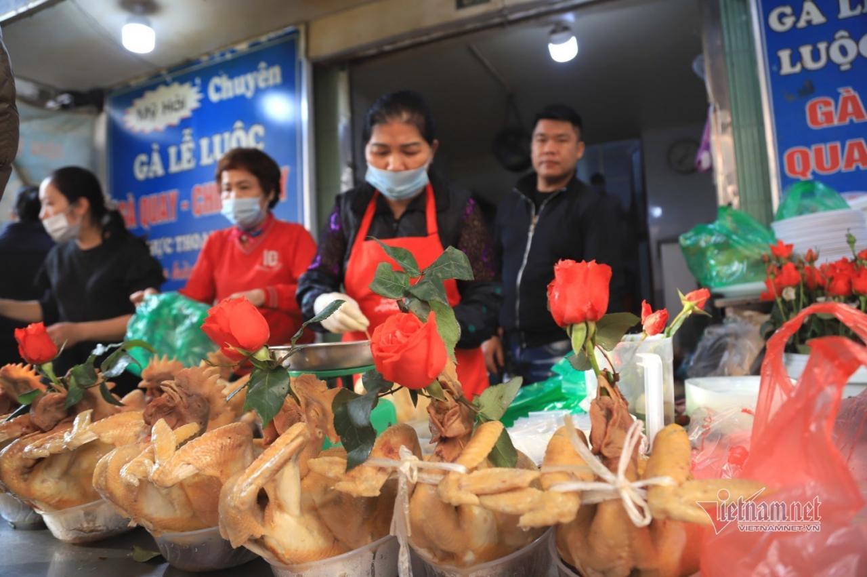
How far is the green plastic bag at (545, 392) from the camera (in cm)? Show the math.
Edges: (505, 412), (586, 395)
True size ≈ 21.2 cm
Size in pixels = √((586 − 505)² + (412 − 395)²) = 83 px
Focal length ≈ 540 px
Depth = focal length × true size / size in pixels = 540 × 21.2 / 83 = 137.9 cm
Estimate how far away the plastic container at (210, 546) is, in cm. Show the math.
Edges: (151, 533), (256, 557)
True size ≈ 17.3 cm
Size in pixels = √((256 − 151)² + (557 − 533)²) = 108 px
Depth = focal length × true size / size in pixels = 540 × 17.3 / 108 = 86.5 cm
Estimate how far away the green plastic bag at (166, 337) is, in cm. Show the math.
Edges: (129, 349), (217, 349)
True size ≈ 30.7 cm
Size in pixels = 217 − 129 = 88 px
Depth = focal length × true size / size in pixels = 540 × 30.7 / 88 = 188.4 cm
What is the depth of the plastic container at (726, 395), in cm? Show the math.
Edges: (684, 396), (758, 393)
True size ≈ 15.4 cm
Size in pixels = √((758 − 684)² + (396 − 393)²) = 74 px
Depth = focal length × true size / size in pixels = 540 × 15.4 / 74 = 112.4 cm
